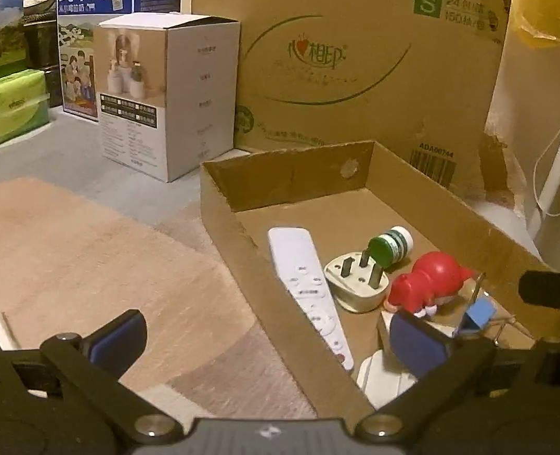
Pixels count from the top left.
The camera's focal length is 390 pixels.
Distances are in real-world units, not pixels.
The vector from the spot at pixel [508, 366] to the spot at pixel [414, 96] has a length of 369 mm.
The nearer to the camera, of the spot at pixel [205, 247] and the spot at pixel [508, 366], is the spot at pixel [508, 366].
The distance from the camera to the spot at pixel [485, 282] comes out to 329 mm.
The spot at pixel [124, 171] appears at a camera distance of 456 mm.
The scene depth at the spot at pixel [138, 114] is 412 mm.
Measured from the camera, the spot at pixel [414, 96] is 391 mm away.
